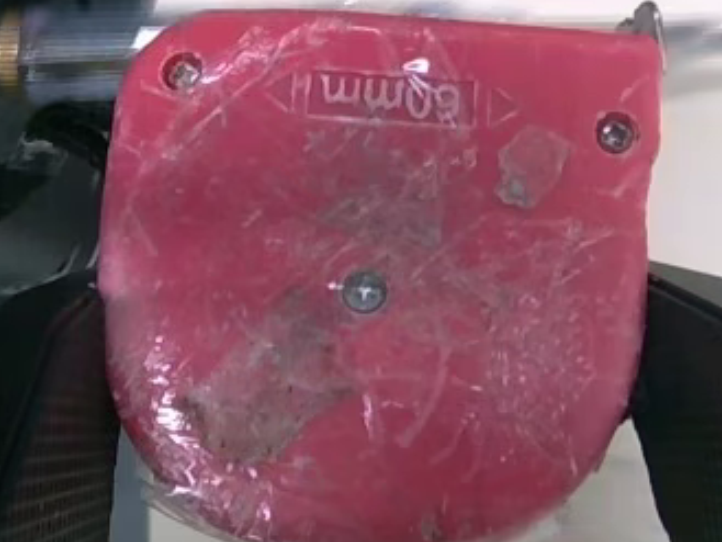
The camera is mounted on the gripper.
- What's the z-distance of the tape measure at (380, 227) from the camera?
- approximately 8.9 cm
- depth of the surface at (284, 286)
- approximately 8.8 cm
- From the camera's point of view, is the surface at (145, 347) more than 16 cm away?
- nope
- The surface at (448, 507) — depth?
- approximately 8.9 cm
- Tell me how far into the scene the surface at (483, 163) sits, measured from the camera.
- approximately 9.0 cm
